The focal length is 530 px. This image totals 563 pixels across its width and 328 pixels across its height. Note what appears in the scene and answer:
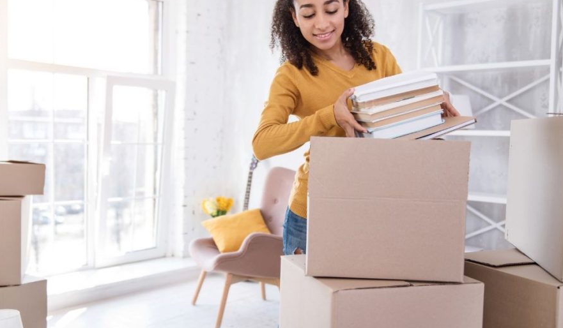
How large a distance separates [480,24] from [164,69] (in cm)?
246

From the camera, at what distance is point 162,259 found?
4.35 metres

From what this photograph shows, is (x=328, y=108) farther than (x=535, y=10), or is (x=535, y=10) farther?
(x=535, y=10)

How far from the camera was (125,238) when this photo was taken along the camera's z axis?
416 centimetres

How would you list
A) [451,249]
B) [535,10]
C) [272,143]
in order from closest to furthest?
1. [451,249]
2. [272,143]
3. [535,10]

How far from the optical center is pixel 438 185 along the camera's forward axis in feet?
3.48

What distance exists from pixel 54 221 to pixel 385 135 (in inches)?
128

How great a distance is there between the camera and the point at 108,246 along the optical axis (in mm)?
4050

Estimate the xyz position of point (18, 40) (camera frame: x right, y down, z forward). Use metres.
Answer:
(-1.75, -0.82, 3.49)

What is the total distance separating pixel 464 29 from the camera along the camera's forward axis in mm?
3114

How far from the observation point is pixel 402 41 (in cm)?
344

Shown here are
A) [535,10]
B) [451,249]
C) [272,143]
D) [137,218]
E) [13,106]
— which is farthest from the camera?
[137,218]

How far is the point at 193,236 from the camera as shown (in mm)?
4436

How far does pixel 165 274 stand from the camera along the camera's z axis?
398 cm

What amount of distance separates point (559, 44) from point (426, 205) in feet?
6.49

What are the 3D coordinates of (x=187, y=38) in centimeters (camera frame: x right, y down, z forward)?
(-76, -102, 428)

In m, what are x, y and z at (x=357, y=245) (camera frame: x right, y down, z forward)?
(0.15, 0.16, 1.07)

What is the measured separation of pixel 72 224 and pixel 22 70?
1152mm

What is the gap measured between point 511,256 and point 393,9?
2520mm

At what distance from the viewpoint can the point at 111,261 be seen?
13.3ft

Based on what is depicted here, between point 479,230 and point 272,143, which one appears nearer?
point 272,143

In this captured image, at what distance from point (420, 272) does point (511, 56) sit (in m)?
2.27

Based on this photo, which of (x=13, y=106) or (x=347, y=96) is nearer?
(x=347, y=96)
